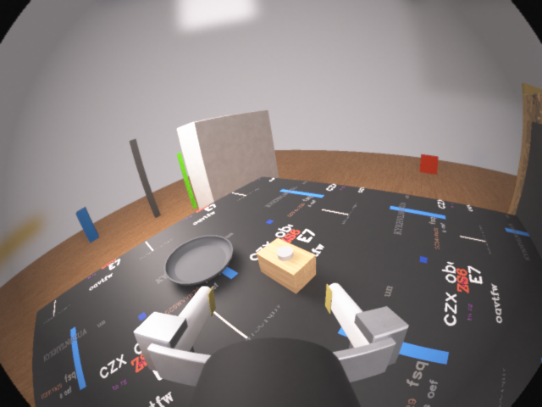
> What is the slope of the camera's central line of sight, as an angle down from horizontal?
25°
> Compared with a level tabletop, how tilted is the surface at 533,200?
90°
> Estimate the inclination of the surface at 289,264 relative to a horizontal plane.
2°
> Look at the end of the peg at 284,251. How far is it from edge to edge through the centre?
0.02 m
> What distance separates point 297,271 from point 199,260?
0.20 m
